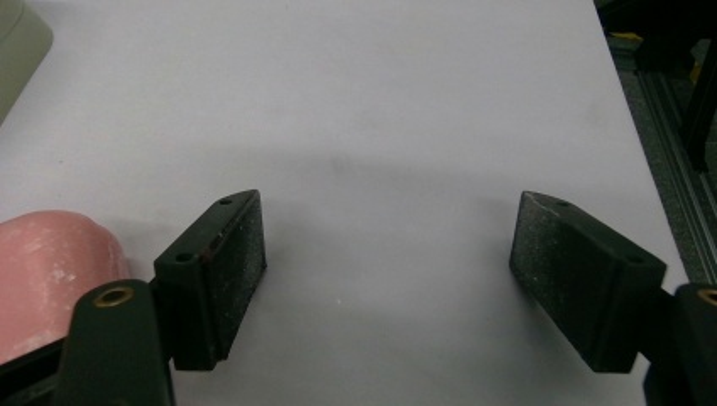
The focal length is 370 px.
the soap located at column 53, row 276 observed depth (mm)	74
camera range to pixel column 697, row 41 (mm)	1083
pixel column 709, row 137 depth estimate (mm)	1012
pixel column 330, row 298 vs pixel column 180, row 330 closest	pixel column 180, row 330
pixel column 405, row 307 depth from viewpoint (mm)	100
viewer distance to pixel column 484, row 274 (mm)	104
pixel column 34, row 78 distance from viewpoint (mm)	137
